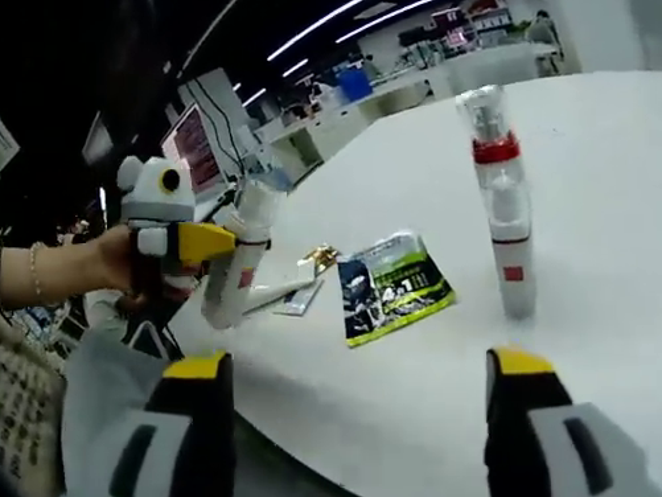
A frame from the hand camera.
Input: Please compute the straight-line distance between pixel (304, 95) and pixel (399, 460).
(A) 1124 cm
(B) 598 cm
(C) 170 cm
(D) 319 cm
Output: (B) 598 cm
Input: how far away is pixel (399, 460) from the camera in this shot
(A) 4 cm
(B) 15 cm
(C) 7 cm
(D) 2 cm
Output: (B) 15 cm
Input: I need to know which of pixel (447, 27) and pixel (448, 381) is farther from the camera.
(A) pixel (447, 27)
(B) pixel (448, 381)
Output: (A) pixel (447, 27)
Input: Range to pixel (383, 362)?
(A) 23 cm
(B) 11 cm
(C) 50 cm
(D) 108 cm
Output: (A) 23 cm
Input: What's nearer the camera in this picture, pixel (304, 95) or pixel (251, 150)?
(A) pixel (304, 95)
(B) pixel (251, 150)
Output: (B) pixel (251, 150)
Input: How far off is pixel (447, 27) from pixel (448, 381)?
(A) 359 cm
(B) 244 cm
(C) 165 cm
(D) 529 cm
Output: (D) 529 cm
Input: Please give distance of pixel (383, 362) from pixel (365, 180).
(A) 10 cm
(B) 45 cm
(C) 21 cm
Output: (B) 45 cm
